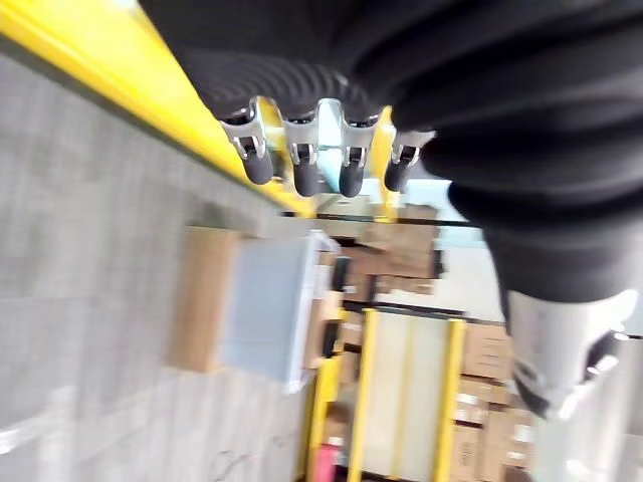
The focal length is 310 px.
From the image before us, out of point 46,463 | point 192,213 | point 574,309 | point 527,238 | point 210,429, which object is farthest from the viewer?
point 210,429

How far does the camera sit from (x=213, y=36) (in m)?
0.074

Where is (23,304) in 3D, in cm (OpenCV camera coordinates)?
(-64.2, 9.9, 65.6)

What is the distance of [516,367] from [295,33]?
205 mm

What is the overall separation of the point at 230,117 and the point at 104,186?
873 mm

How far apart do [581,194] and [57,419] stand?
1.066m

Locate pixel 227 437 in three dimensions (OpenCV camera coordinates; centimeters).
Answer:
(-51.5, 92.7, 161.2)

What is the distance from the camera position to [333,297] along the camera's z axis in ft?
3.595

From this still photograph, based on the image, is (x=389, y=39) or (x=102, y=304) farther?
(x=102, y=304)

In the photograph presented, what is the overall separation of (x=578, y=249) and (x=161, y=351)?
121.1 centimetres

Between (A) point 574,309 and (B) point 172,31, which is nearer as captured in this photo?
(B) point 172,31

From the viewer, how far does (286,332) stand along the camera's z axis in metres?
0.995

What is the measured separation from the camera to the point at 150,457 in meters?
1.083

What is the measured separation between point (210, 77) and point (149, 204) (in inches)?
39.10

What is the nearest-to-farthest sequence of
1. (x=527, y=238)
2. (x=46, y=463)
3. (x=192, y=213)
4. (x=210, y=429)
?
1. (x=527, y=238)
2. (x=46, y=463)
3. (x=192, y=213)
4. (x=210, y=429)

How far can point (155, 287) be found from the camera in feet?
3.300

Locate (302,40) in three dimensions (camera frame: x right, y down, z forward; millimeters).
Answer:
(-5, -48, 68)

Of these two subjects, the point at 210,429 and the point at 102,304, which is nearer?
the point at 102,304

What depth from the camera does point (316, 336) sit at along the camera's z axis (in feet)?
3.324

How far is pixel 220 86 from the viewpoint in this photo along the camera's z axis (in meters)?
0.094

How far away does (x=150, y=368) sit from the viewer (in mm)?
1027

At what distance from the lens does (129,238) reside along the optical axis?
0.889 m

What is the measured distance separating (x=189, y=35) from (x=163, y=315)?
3.745 feet
